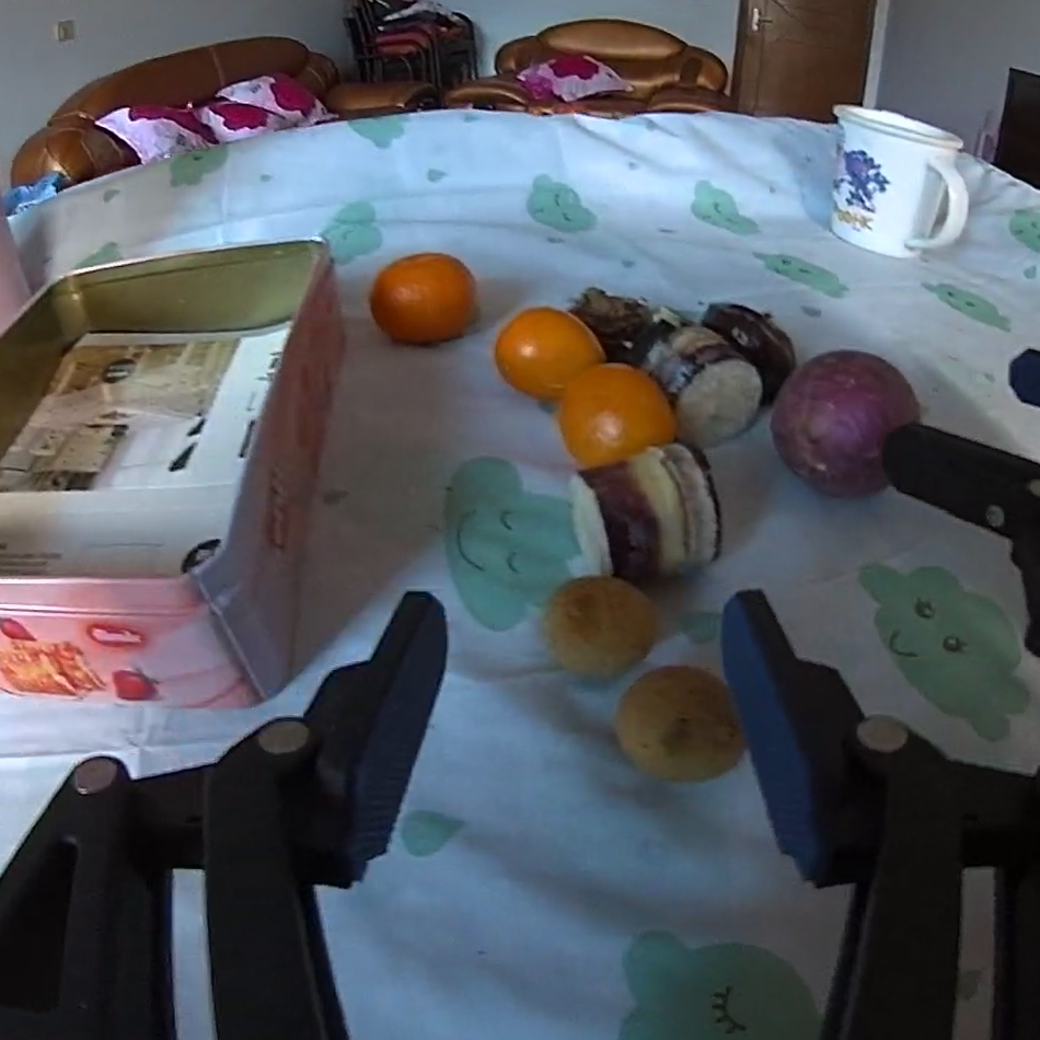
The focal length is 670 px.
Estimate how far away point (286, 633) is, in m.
0.157
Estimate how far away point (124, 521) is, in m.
0.187
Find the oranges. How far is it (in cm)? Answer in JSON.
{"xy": [615, 414], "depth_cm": 20.9}
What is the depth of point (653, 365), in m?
0.231
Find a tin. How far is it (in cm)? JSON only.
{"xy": [272, 443], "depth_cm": 16.7}
